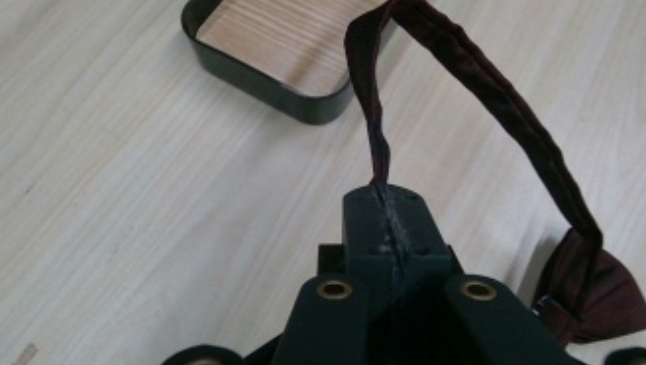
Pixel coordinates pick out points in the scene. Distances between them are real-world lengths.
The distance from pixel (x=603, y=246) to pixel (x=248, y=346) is 7.7 inches.
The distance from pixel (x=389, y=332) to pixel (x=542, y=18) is 10.7 inches.
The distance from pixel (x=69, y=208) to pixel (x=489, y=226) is 8.7 inches.
